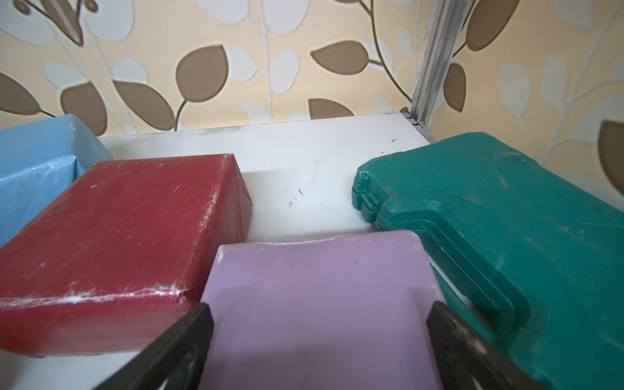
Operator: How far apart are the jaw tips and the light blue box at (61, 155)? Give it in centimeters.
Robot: about 30.3 cm
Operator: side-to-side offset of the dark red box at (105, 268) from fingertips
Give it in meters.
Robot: left by 0.132 m
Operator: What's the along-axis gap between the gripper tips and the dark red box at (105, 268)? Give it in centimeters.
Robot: about 3.7 cm
